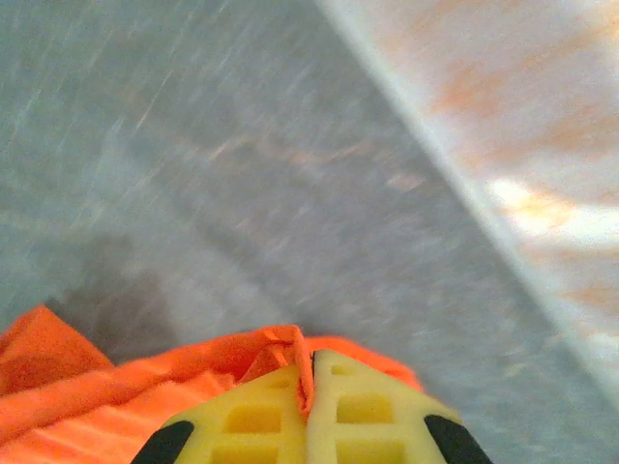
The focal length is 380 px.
**Which of the two, the surface at (518, 95) or the surface at (77, 254), is further from the camera?**
the surface at (518, 95)

**For this image, determine the depth of the surface at (325, 360).**
8.7 centimetres

**What's the straight distance from the surface at (307, 80) over to the surface at (471, 127)?**
16.7 centimetres

